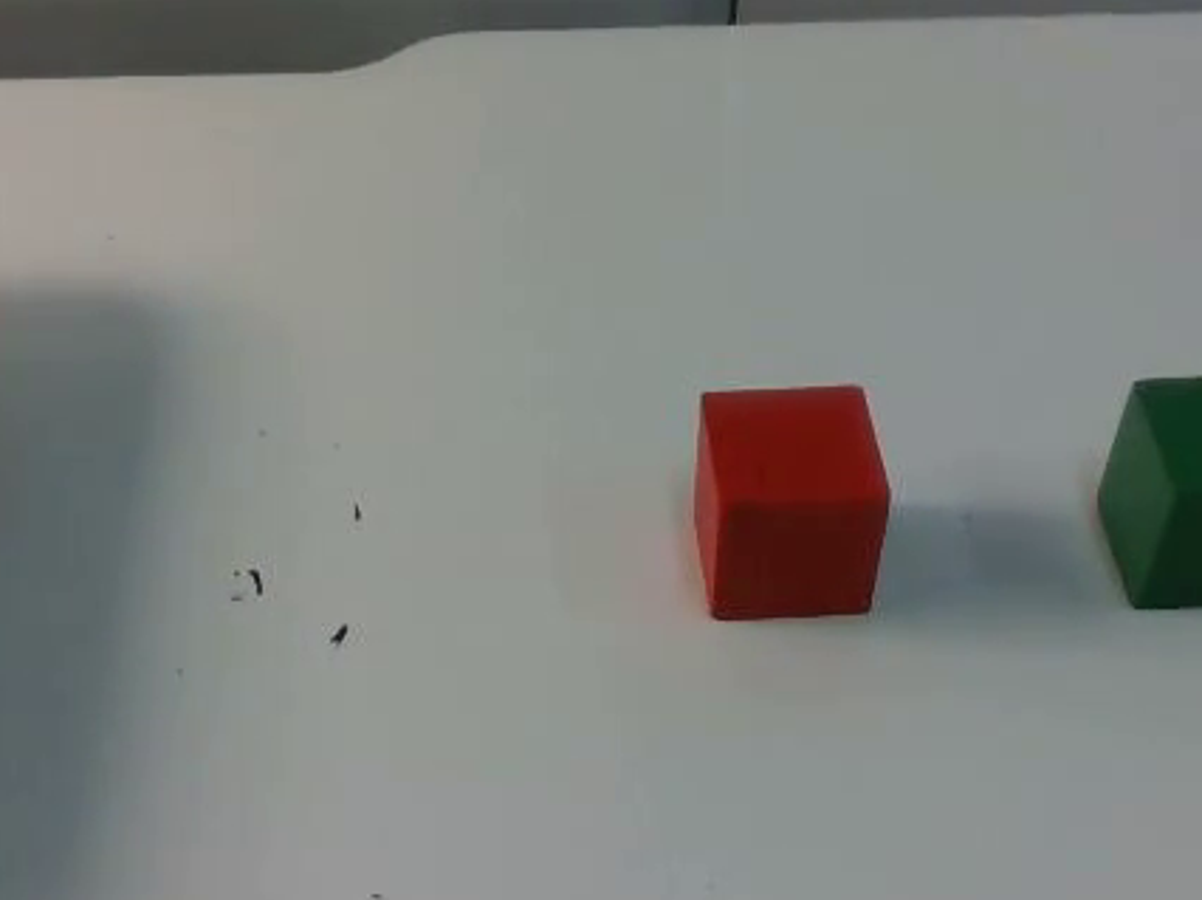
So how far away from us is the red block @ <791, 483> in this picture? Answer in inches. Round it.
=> Approximately 19 in.
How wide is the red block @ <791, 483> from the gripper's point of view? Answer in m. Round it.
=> 0.06 m
